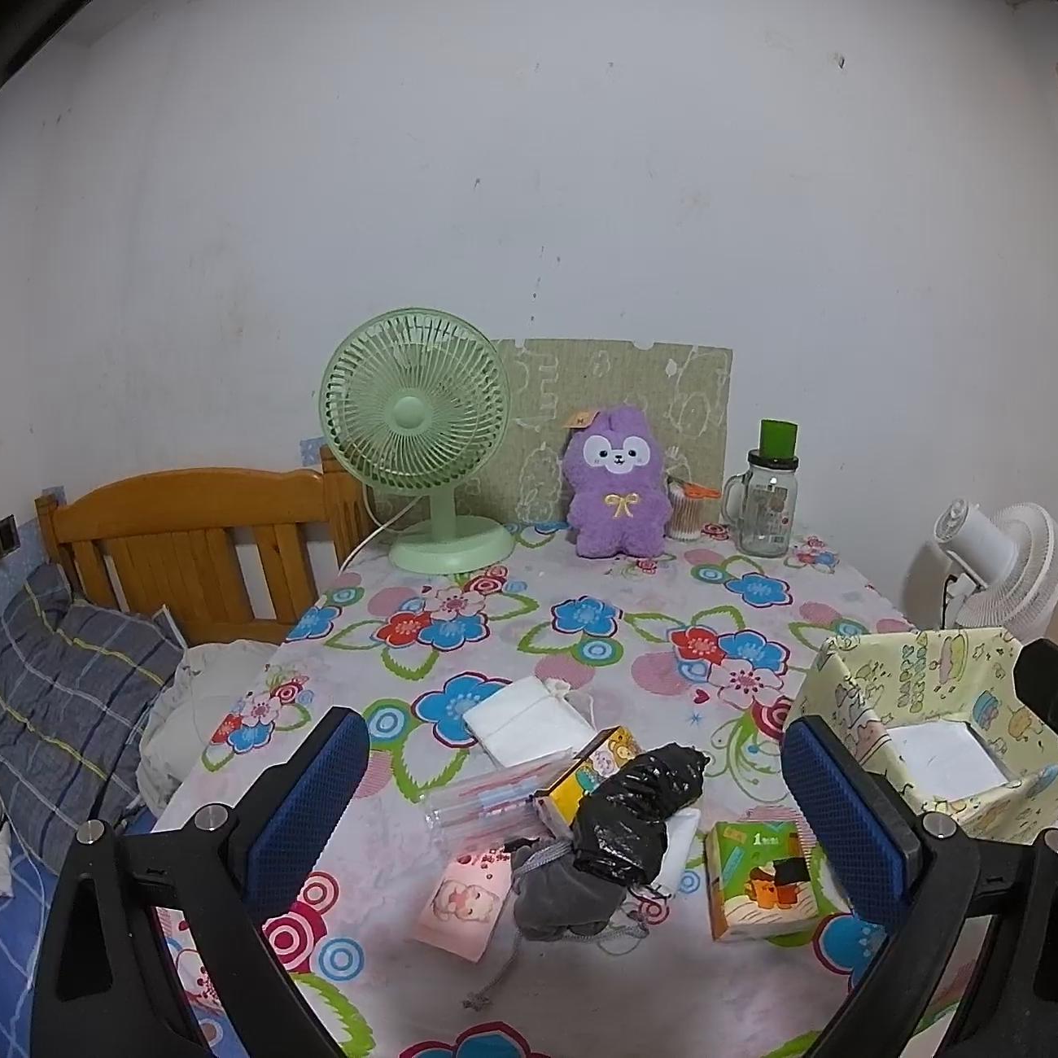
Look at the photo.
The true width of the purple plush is 126 mm.
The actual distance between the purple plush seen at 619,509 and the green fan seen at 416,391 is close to 297 mm.
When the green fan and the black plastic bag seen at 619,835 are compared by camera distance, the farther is the green fan.
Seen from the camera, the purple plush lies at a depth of 645 mm.
